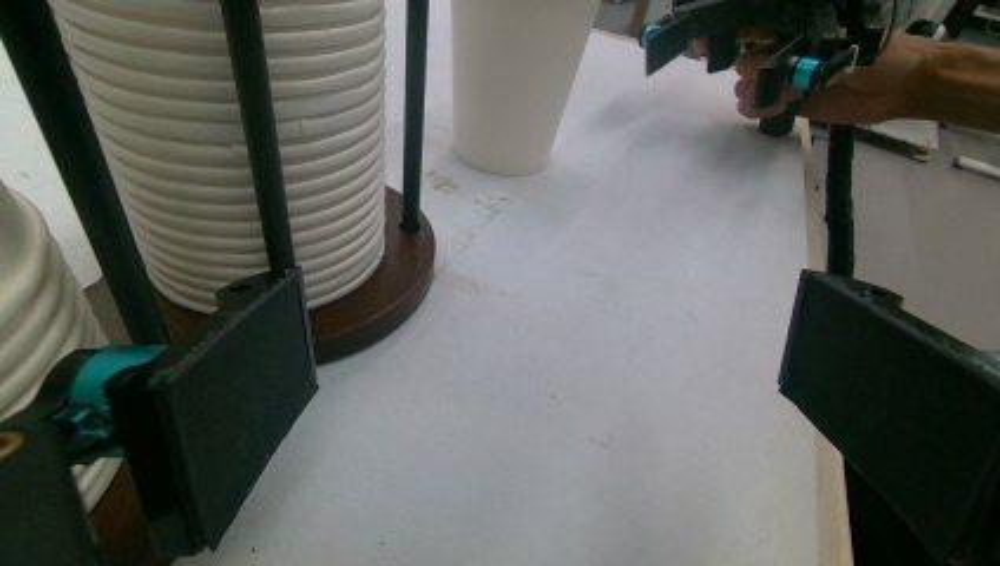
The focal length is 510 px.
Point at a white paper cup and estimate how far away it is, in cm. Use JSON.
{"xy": [520, 38], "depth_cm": 22.2}
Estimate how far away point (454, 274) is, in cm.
19.9
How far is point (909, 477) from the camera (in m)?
0.07
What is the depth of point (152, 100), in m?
0.11
